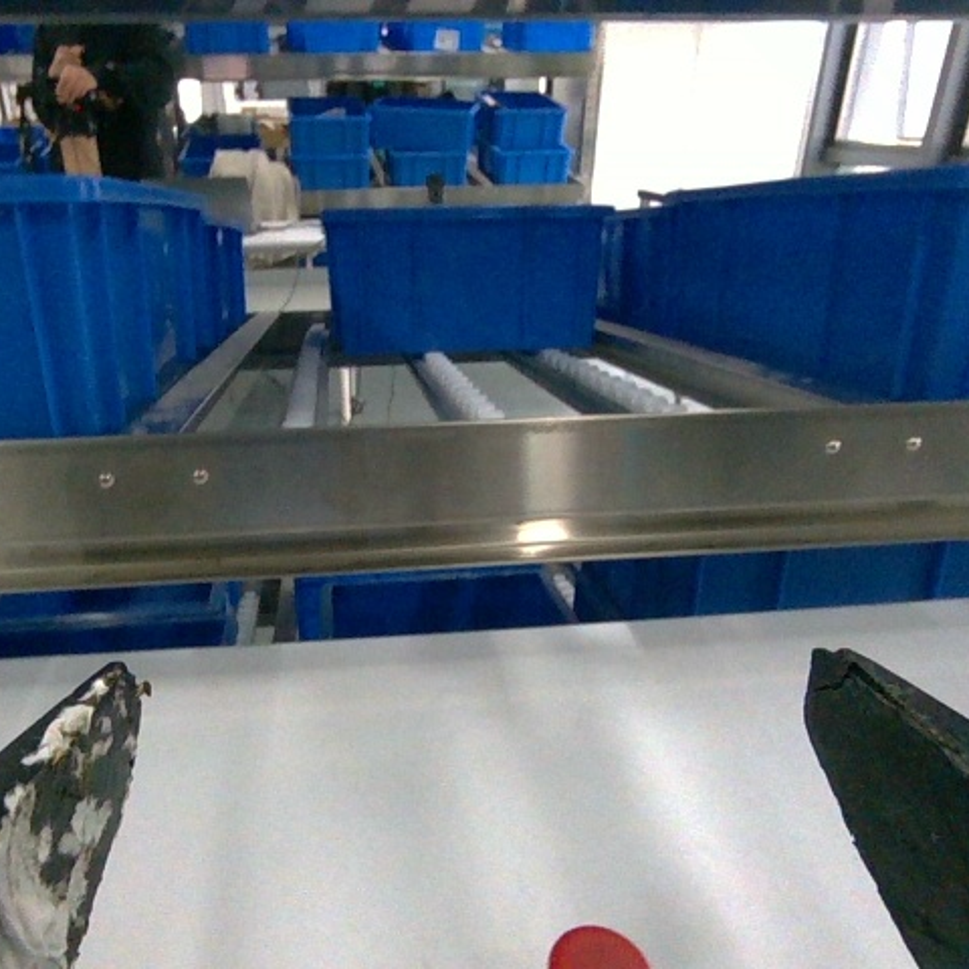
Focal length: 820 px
What horizontal-and-vertical displacement aligns the gripper with the red cap? -> right by 5.9 cm, down by 22.5 cm
how far do the fingers have to go forward to get to the red cap -> about 10.0 cm
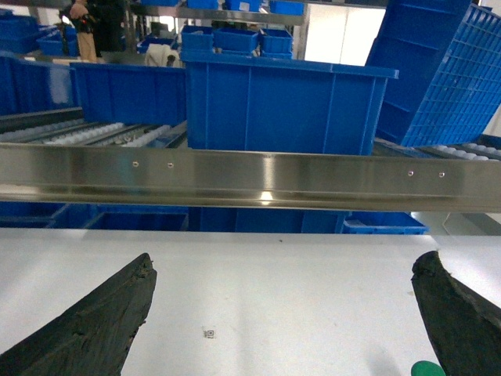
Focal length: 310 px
how far do the fingers have to go forward to get to the large blue container @ (x=251, y=103) -> about 43.5 cm
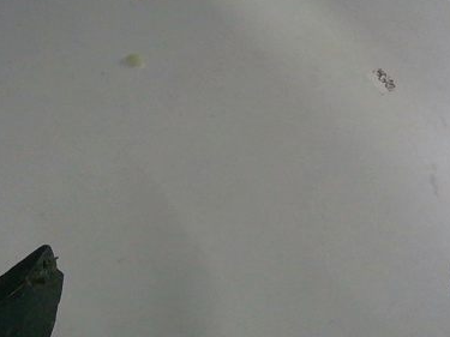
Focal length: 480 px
how far do the fingers have to go forward to get to the small white label -> about 21.3 cm
